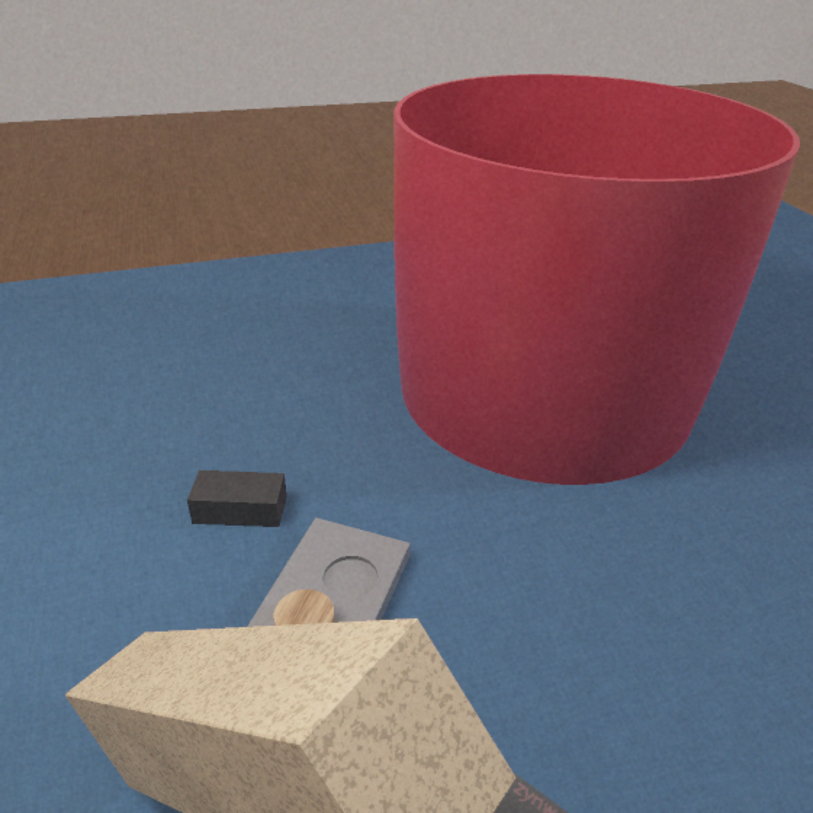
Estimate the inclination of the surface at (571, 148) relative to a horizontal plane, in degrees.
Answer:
89°.
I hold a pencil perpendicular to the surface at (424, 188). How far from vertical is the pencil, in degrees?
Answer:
90°.
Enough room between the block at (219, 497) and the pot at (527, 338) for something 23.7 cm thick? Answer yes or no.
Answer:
No.
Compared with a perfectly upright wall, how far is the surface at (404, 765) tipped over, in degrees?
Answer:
42°.
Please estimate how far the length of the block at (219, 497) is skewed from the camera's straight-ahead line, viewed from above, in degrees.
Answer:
89°.
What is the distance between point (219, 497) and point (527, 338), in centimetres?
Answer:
20.4 cm.
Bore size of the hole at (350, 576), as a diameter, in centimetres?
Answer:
3.0 cm.
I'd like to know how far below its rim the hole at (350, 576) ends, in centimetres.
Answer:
0.3 cm.
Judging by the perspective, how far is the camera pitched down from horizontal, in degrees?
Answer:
36°.
